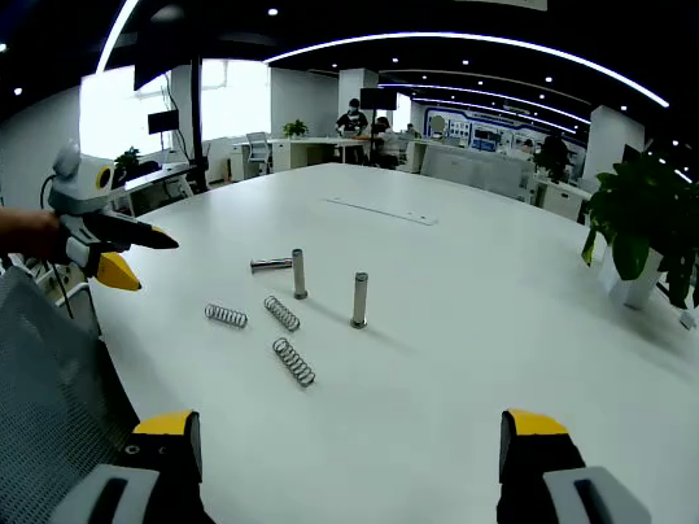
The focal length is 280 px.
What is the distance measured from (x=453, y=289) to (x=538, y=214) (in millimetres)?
707

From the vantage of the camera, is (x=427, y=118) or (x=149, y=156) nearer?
(x=149, y=156)

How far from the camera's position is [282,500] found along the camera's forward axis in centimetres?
11.8

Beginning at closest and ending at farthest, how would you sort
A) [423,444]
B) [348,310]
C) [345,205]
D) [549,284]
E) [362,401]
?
[423,444], [362,401], [348,310], [549,284], [345,205]

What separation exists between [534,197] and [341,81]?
16.257 feet

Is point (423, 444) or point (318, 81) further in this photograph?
point (318, 81)

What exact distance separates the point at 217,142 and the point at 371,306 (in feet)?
16.670

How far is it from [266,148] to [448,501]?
14.985 ft

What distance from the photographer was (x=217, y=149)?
4243 mm

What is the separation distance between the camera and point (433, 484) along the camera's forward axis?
0.422ft

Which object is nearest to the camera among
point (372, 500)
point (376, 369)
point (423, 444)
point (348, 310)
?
point (372, 500)

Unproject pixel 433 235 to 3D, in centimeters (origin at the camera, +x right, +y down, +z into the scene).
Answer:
(16.0, -5.3, 50.5)

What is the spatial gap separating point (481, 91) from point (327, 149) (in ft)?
14.001

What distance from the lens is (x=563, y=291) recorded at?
0.347m

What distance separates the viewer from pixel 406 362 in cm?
23.1

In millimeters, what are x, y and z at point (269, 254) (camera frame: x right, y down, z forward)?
(-125, -12, 415)

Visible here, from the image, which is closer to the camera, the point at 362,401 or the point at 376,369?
the point at 362,401

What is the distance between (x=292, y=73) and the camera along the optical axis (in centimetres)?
479.9

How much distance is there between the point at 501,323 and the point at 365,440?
21.1 cm

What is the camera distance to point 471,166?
3.381 ft

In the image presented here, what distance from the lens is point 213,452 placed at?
0.142m

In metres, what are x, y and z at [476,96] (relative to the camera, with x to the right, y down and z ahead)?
(3.078, -4.176, 5.341)

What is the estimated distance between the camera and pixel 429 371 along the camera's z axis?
0.221 m
